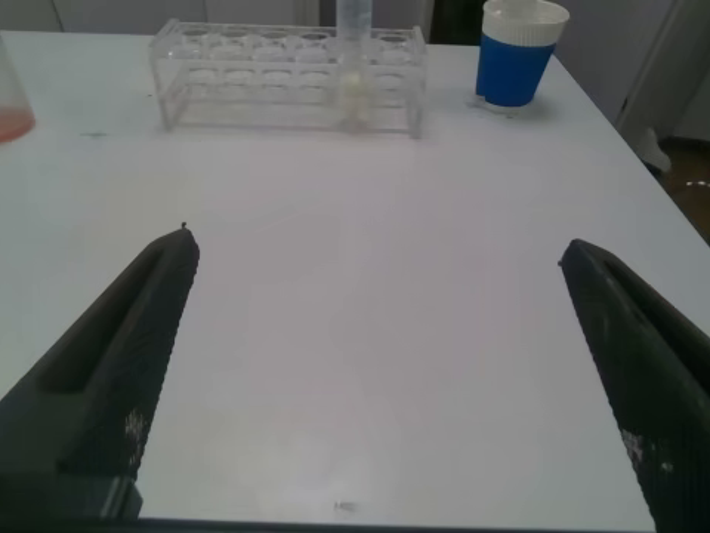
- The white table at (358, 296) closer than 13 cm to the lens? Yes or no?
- no
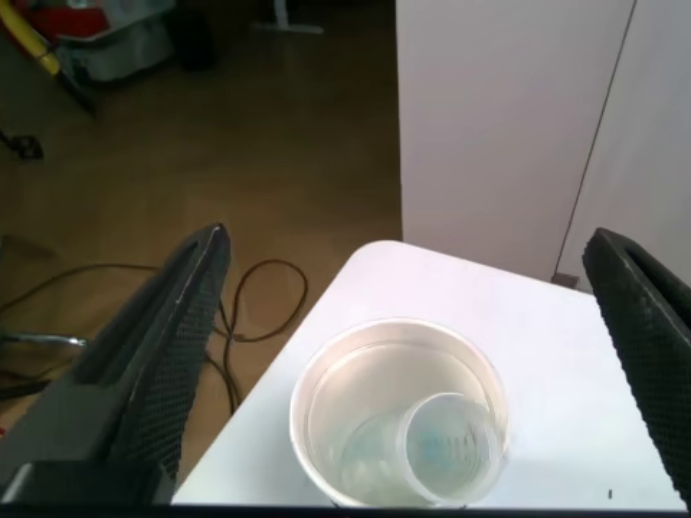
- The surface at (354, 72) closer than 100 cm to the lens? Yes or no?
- no
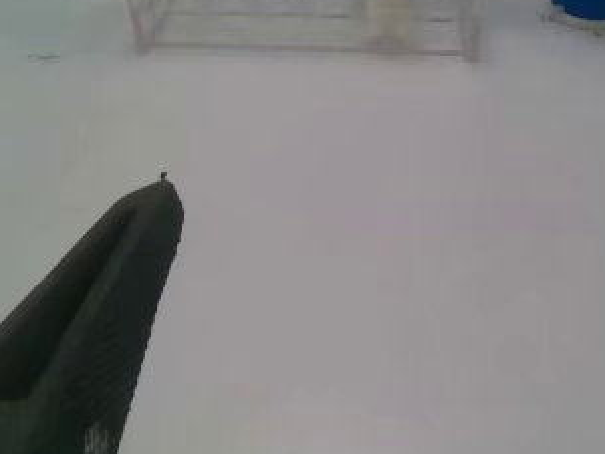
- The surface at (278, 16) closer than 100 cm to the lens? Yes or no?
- yes
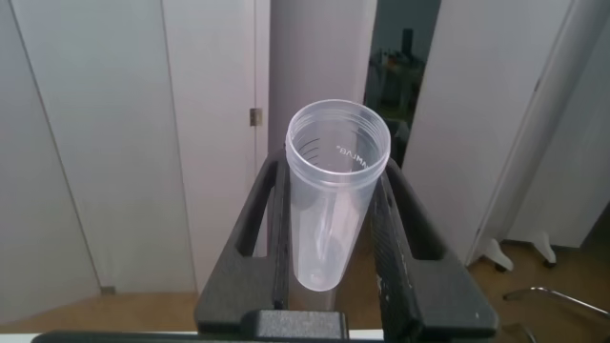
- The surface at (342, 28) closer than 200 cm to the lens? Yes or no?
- yes
